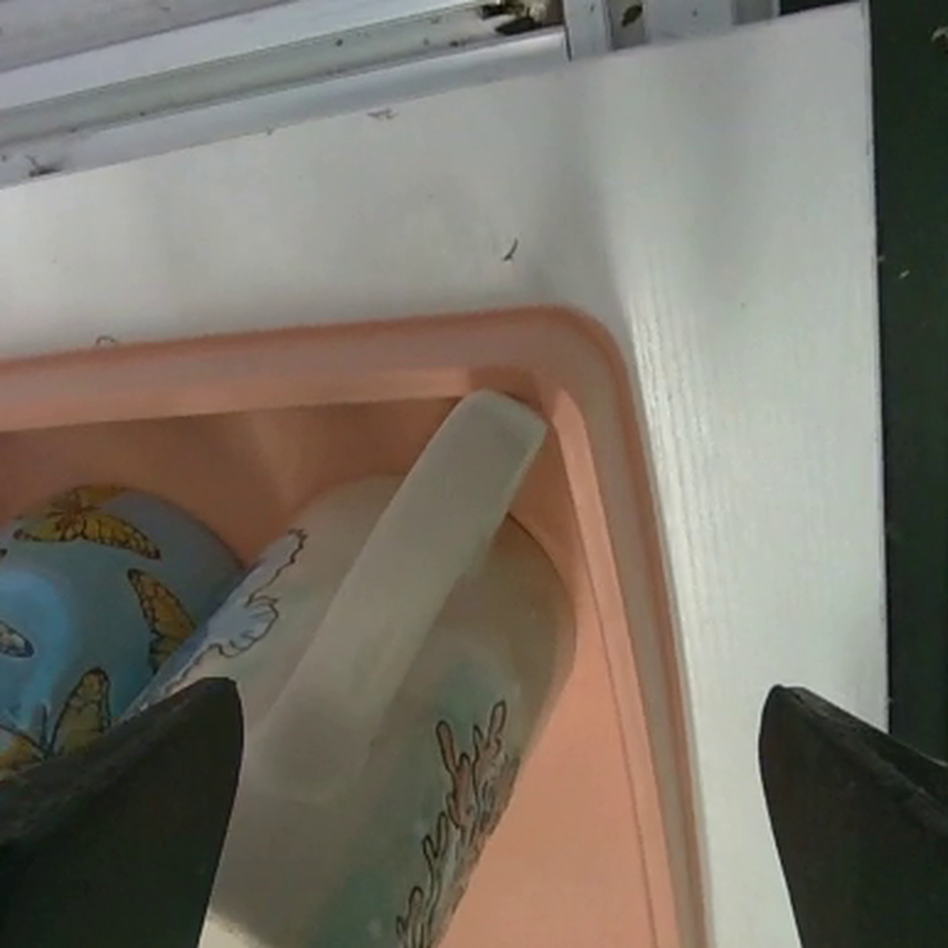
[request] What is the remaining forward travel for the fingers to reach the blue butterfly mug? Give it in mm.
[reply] About 39 millimeters
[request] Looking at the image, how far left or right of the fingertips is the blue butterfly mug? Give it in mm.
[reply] Left 107 millimeters
